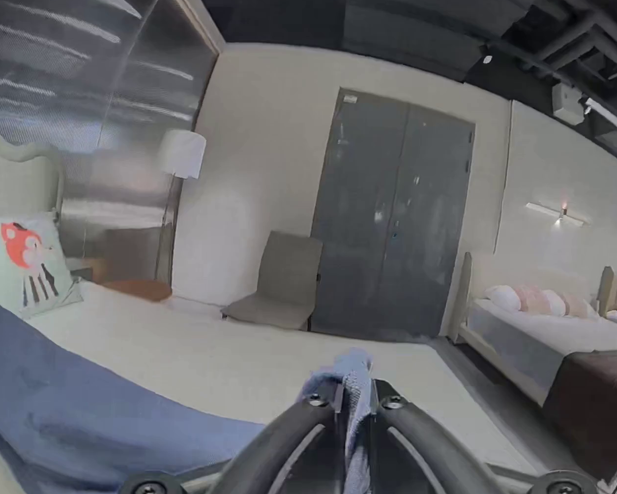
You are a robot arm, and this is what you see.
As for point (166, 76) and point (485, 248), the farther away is point (485, 248).
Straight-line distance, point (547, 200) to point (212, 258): 3.6 m.
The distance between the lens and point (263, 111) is 2.5 m.
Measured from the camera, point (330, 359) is 0.9 m away.
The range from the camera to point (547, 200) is 2.3 m.
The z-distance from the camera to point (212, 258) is 2.6 m.
